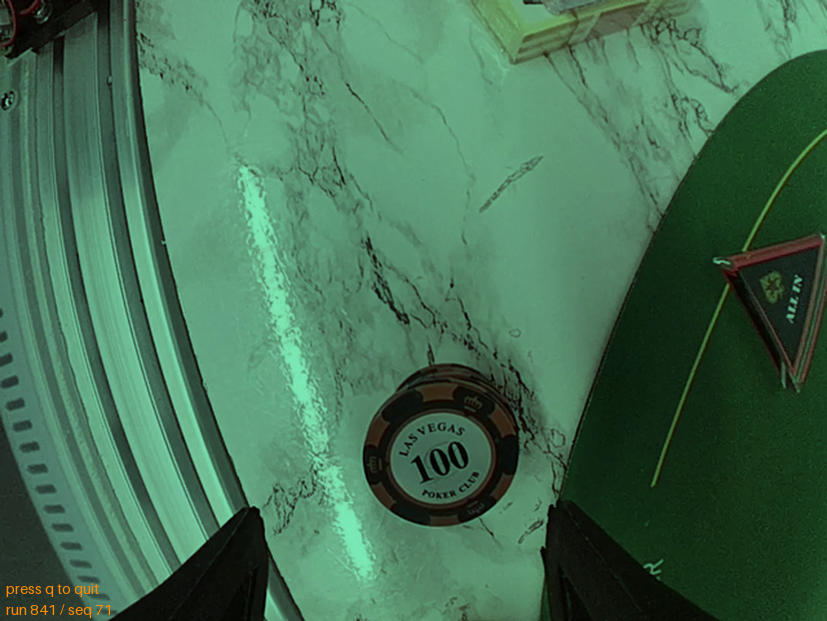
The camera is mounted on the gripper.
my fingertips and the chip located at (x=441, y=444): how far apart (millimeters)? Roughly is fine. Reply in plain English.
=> Roughly 23 millimeters.
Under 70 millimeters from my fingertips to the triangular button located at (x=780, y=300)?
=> no
